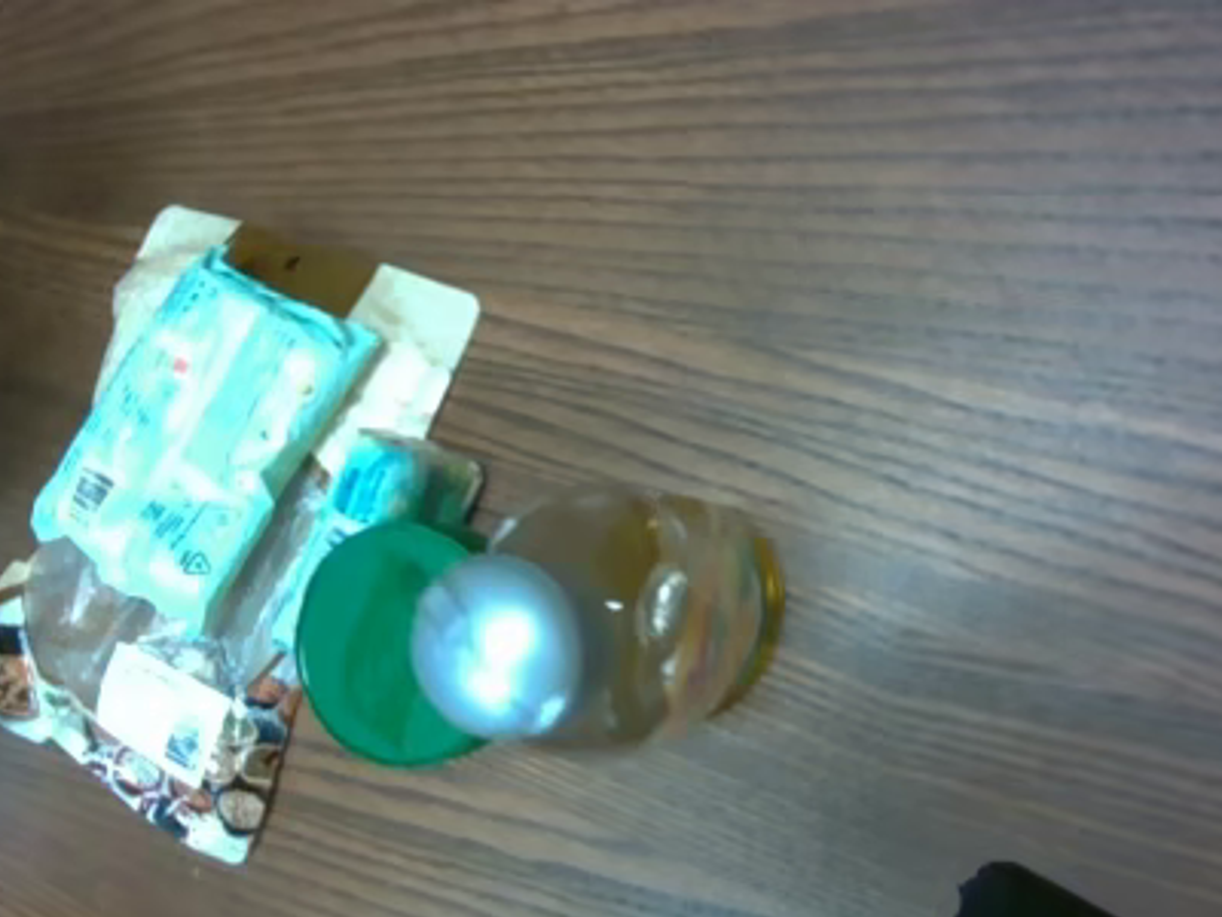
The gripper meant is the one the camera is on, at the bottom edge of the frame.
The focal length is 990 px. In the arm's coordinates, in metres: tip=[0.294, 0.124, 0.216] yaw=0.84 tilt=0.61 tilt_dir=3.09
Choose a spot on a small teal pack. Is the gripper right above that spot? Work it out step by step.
Small teal pack: pixel (242, 365)
Where the gripper would land: (786, 685)
Error right in the image ≈ -0.177 m
Error up in the image ≈ 0.105 m
Image right, in the arm's axes = (cos(yaw), sin(yaw)) = (cos(0.84), sin(0.84)) = (0.667, 0.745)
Image up, in the arm's axes = (-sin(yaw), cos(yaw)) = (-0.745, 0.667)
Move = error right × image right + error up × image up = -0.177 × (0.667, 0.745) + 0.105 × (-0.745, 0.667) = (-0.196, -0.062) m
New position = tip + move = (0.294, 0.124) + (-0.196, -0.062) = (0.098, 0.062) m
Distance to move = √((-0.196)² + (-0.062)²) = 0.206 m
Lined up (within 0.02 m)? 0.206 ≥ 0.02, so no
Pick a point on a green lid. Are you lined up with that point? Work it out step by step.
Green lid: pixel (380, 570)
Where the gripper would land: (786, 685)
Error right in the image ≈ -0.094 m
Error up in the image ≈ 0.033 m
Image right, in the arm's axes = (cos(yaw), sin(yaw)) = (cos(0.84), sin(0.84)) = (0.667, 0.745)
Image up, in the arm's axes = (-sin(yaw), cos(yaw)) = (-0.745, 0.667)
Move = error right × image right + error up × image up = -0.094 × (0.667, 0.745) + 0.033 × (-0.745, 0.667) = (-0.087, -0.048) m
New position = tip + move = (0.294, 0.124) + (-0.087, -0.048) = (0.207, 0.076) m
Distance to move = √((-0.087)² + (-0.048)²) = 0.099 m
Lined up (within 0.02 m)? 0.099 ≥ 0.02, so no
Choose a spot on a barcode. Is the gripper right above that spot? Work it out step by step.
Barcode: pixel (96, 487)
Where the gripper would land: (786, 685)
Error right in the image ≈ -0.230 m
Error up in the image ≈ 0.063 m
Image right, in the arm's axes = (cos(yaw), sin(yaw)) = (cos(0.84), sin(0.84)) = (0.667, 0.745)
Image up, in the arm's axes = (-sin(yaw), cos(yaw)) = (-0.745, 0.667)
Move = error right × image right + error up × image up = -0.230 × (0.667, 0.745) + 0.063 × (-0.745, 0.667) = (-0.200, -0.129) m
New position = tip + move = (0.294, 0.124) + (-0.200, -0.129) = (0.094, -0.005) m
Distance to move = √((-0.200)² + (-0.129)²) = 0.238 m
Lined up (within 0.02 m)? 0.238 ≥ 0.02, so no
